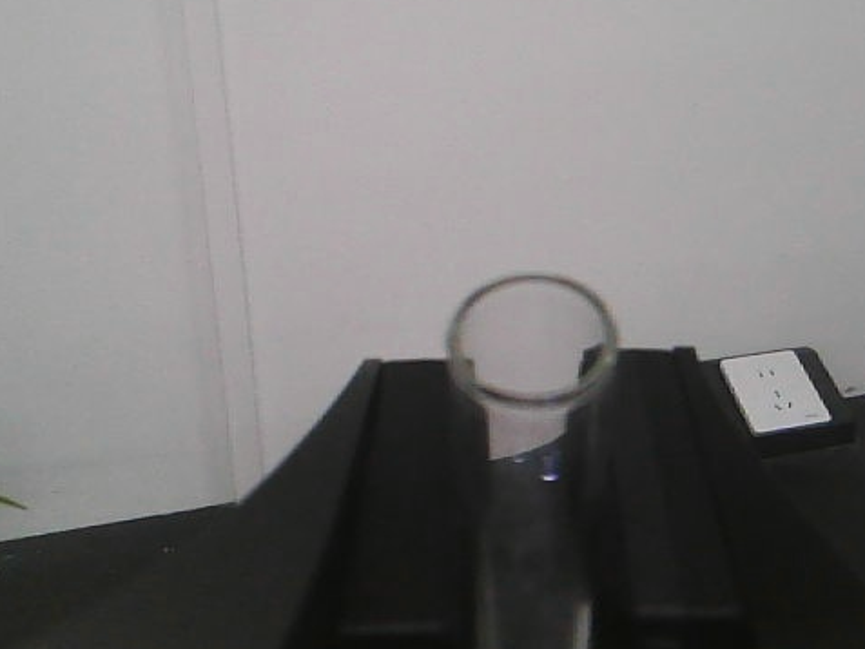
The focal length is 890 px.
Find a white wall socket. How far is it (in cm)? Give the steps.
Location: (771, 387)
Opposite edges: (757, 353), (793, 429)
Apparent size = √((793 − 757)² + (429 − 353)²) = 84 px
Real size ≈ 8.4 cm
Distance from the camera = focal length × real size ÷ apparent size = 890 × 8.4 ÷ 84 = 89.0 cm
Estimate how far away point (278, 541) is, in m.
0.081
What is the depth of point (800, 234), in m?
0.928
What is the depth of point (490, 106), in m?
0.804
